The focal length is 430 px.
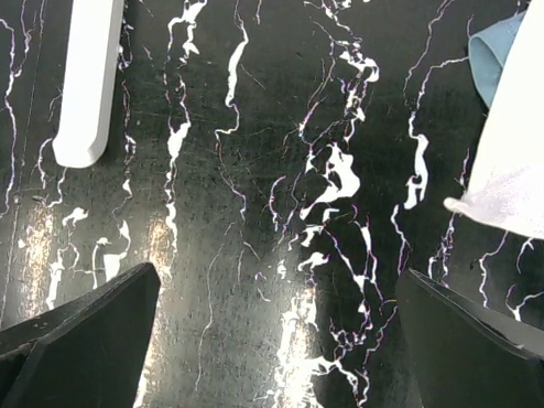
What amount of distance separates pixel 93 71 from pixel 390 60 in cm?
21.4

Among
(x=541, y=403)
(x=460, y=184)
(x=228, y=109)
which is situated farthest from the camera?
(x=228, y=109)

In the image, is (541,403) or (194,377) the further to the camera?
(194,377)

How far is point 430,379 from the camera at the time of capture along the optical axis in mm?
113

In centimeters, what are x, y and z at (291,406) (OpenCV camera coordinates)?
(1.4, 14.9, 31.2)

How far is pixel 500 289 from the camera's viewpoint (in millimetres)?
291

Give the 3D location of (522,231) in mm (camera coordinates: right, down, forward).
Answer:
(125, 13, 211)

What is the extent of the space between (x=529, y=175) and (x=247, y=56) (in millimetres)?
204

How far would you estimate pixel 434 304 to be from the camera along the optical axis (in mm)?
110

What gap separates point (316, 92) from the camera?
314 millimetres

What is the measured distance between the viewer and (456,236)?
296 millimetres

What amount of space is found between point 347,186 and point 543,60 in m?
0.144

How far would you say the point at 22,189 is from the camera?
349 millimetres

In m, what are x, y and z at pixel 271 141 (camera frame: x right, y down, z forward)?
(0.000, -0.045, 0.318)

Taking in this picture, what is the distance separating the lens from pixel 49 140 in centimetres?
34.5

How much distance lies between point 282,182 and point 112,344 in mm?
218

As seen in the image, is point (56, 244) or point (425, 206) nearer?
point (425, 206)

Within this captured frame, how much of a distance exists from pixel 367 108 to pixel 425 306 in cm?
21.5

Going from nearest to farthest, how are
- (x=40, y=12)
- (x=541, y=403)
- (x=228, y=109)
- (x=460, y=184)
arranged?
(x=541, y=403) → (x=460, y=184) → (x=228, y=109) → (x=40, y=12)

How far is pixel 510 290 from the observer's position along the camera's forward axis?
0.290 m

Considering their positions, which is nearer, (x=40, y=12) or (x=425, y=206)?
(x=425, y=206)

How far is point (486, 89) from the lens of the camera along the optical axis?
0.959 feet

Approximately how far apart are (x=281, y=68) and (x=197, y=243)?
14.2 cm
